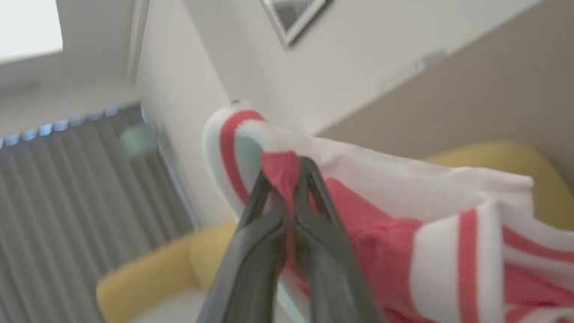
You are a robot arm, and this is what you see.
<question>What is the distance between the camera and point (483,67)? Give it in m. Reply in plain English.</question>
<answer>I'd say 0.82 m.</answer>
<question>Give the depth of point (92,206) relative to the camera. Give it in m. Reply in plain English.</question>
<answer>3.24 m from the camera.</answer>
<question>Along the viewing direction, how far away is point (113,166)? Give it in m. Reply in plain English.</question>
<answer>The camera is 3.41 m from point (113,166).</answer>
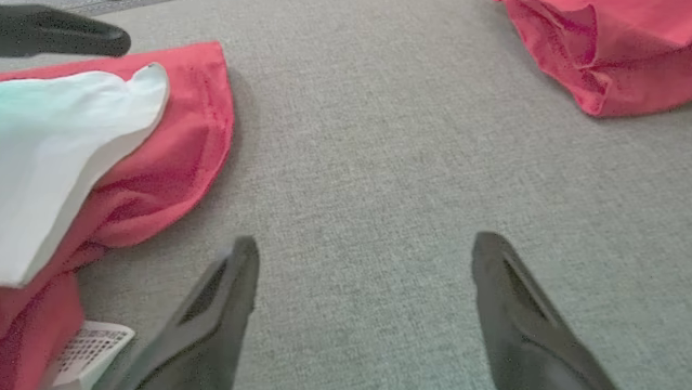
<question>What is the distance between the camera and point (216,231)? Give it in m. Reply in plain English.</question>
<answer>I'd say 0.20 m.</answer>
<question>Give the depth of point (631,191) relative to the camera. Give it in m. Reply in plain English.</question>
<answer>0.21 m from the camera.</answer>
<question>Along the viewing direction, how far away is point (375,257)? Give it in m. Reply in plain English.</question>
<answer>The camera is 0.19 m from point (375,257).</answer>
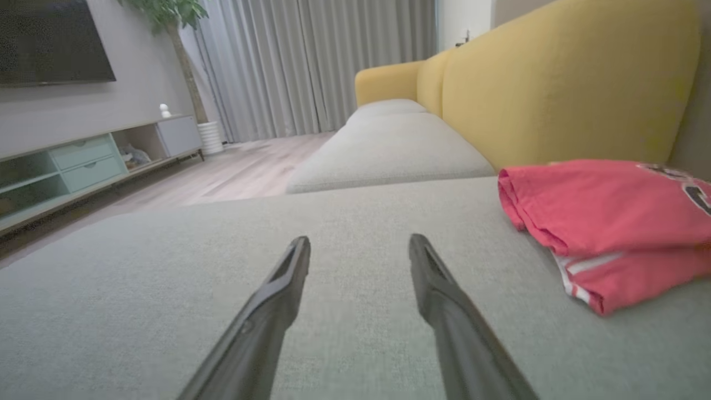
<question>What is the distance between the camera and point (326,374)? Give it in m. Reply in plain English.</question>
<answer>I'd say 0.19 m.</answer>
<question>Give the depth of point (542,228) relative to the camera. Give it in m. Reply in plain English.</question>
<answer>0.26 m from the camera.</answer>
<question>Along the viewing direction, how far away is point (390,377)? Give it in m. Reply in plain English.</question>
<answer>The camera is 0.18 m from point (390,377).</answer>
